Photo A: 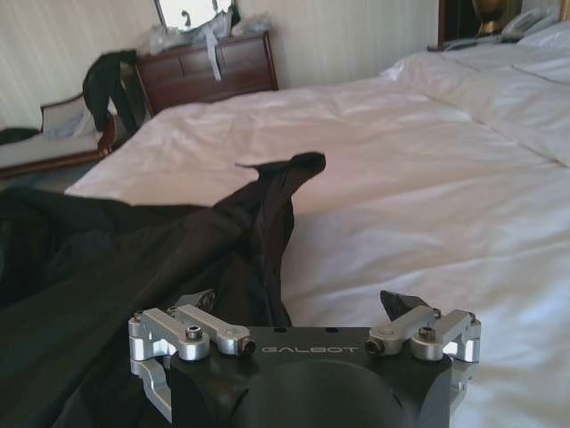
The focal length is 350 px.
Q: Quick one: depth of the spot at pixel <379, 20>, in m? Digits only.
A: 3.2
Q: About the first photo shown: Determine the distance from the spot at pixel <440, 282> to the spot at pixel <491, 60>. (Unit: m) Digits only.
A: 1.1
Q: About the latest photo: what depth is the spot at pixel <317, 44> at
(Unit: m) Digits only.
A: 3.3
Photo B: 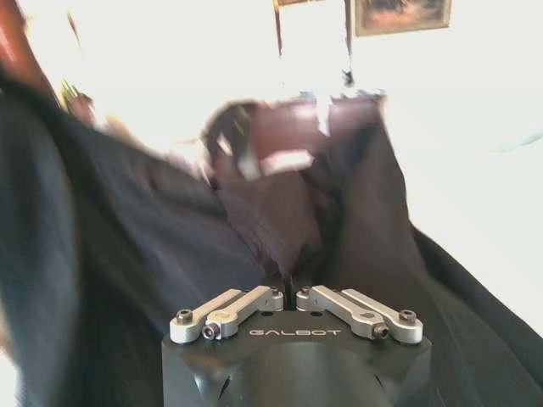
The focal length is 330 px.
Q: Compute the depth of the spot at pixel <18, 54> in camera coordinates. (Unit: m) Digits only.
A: 0.6
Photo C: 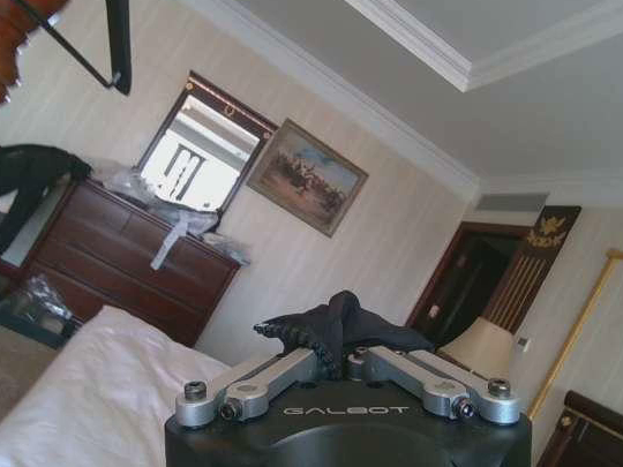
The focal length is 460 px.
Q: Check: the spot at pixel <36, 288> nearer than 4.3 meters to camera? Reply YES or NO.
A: YES
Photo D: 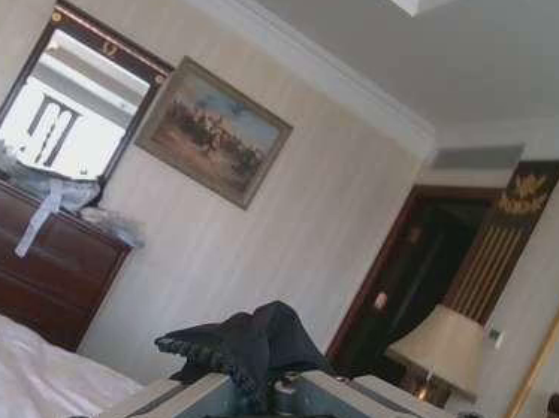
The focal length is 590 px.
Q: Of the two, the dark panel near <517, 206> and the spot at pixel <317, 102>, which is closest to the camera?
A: dark panel near <517, 206>
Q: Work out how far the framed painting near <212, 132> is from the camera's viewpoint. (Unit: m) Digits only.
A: 3.6
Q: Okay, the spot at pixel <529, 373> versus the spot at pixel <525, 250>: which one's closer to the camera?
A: spot at pixel <529, 373>
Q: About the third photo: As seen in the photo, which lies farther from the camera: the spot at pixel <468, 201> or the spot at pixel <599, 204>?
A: spot at pixel <468, 201>
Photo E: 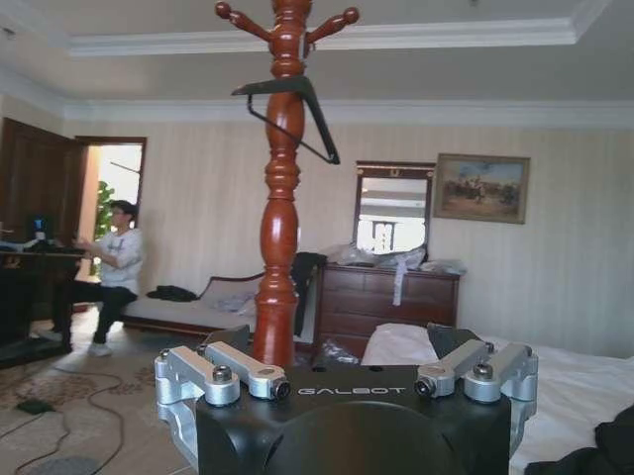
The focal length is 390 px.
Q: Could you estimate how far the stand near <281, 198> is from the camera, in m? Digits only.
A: 0.8
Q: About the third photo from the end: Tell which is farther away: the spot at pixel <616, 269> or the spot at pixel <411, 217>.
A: spot at pixel <411, 217>
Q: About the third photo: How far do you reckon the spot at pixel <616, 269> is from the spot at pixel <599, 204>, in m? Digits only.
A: 0.5
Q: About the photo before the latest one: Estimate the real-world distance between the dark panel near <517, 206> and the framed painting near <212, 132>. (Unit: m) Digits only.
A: 1.8
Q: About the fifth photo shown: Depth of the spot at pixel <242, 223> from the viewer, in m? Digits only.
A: 4.0
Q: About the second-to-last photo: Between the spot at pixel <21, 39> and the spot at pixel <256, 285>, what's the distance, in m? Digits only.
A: 2.0
